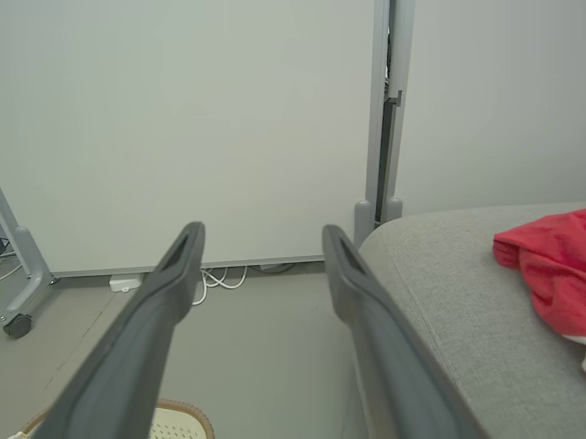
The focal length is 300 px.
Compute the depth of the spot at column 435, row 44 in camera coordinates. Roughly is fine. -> roughly 628 millimetres
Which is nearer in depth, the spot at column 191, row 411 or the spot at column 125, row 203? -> the spot at column 191, row 411
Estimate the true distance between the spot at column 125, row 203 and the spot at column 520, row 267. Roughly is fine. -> roughly 807 millimetres
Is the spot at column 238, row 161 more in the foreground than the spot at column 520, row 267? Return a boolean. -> false
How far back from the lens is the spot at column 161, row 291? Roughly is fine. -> roughly 74 millimetres
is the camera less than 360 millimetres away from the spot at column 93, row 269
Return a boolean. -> false
